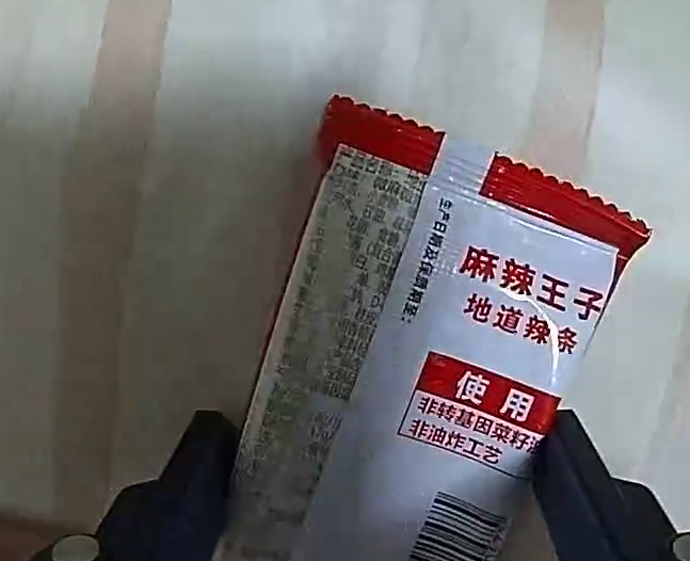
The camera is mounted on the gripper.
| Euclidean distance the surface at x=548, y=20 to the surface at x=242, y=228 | 64 mm |
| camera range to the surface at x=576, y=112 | 106 mm |
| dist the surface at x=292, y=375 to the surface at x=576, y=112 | 65 mm |
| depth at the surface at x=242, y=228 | 106 mm |
